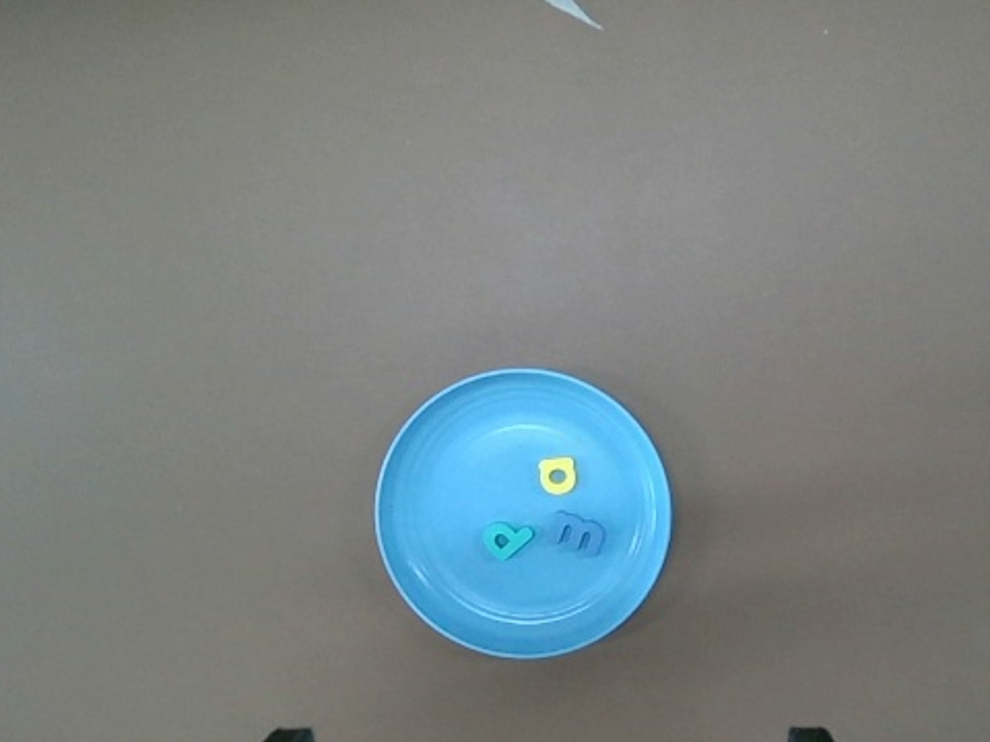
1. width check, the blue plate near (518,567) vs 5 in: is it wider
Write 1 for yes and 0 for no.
1
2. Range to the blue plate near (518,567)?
556 mm
